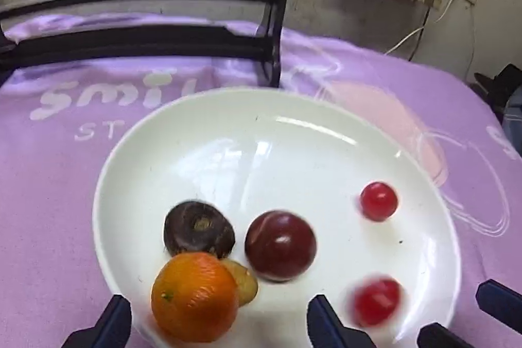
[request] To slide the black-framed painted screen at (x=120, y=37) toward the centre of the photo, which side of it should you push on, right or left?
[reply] Left.
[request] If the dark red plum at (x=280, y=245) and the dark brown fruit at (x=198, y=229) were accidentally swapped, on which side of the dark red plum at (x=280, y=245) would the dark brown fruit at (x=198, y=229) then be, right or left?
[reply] Right.
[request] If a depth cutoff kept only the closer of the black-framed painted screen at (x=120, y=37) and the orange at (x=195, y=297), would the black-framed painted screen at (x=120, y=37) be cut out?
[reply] Yes.
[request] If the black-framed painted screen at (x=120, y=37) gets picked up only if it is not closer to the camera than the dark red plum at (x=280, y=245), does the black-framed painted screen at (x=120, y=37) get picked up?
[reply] Yes.
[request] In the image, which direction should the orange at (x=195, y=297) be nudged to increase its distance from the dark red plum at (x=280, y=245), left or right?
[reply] Left.
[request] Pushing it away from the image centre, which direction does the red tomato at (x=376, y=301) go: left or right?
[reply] Right.
